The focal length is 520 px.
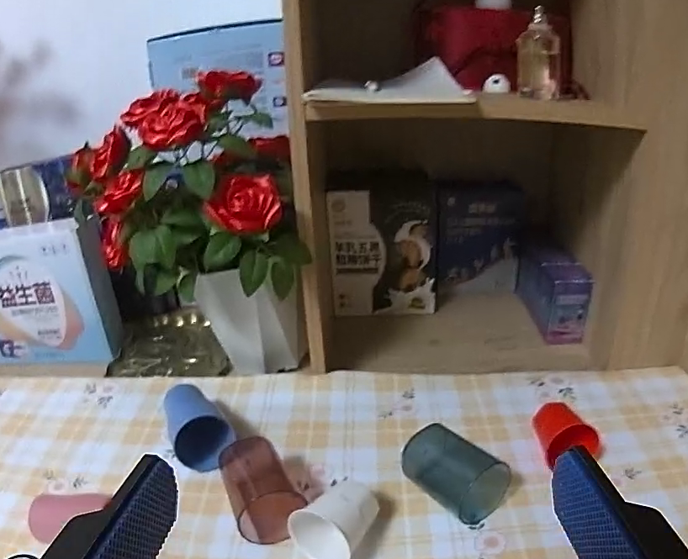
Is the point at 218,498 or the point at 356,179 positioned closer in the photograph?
the point at 218,498

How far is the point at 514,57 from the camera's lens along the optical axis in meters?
0.670

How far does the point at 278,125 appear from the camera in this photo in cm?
82.5

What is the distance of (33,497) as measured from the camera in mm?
485

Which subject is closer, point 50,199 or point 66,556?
point 66,556

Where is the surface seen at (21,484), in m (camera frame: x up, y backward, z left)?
(-0.235, -0.501, 0.390)

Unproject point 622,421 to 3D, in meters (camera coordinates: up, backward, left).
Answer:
(-0.170, -0.559, -0.344)

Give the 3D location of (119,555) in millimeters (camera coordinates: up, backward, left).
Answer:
(-49, -79, 42)

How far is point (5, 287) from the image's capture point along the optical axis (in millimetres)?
735

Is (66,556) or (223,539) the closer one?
(66,556)

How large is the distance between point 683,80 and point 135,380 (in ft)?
2.732

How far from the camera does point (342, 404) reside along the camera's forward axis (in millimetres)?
630

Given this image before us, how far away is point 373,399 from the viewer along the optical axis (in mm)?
639

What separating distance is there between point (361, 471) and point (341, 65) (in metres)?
0.650

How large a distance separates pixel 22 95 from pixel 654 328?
3.987 ft

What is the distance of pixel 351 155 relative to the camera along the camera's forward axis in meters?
0.918

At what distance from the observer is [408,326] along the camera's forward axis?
84.2 centimetres

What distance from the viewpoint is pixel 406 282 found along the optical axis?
2.798ft

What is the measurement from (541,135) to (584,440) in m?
0.589

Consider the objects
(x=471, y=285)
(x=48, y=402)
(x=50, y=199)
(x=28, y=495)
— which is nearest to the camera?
(x=28, y=495)

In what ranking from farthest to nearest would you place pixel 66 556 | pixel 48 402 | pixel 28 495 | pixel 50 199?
pixel 50 199 > pixel 48 402 > pixel 28 495 > pixel 66 556

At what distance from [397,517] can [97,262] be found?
0.595 meters

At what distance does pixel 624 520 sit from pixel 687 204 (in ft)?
2.105
